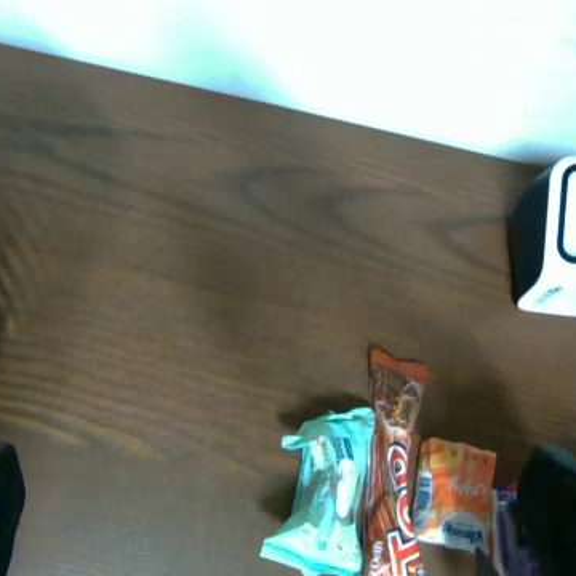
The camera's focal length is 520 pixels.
how far ahead of the gripper tips is the pale green packet along its axis
A rough figure will do. Answer: 167 millimeters
Do you need to move left to be aligned with the long red snack wrapper? Answer: nope
Which way is the pale green packet, left or right of the gripper jaws? Answer: right
how far is the long red snack wrapper in front of gripper along the direction its pointing
A rough figure will do. Answer: 289 millimeters
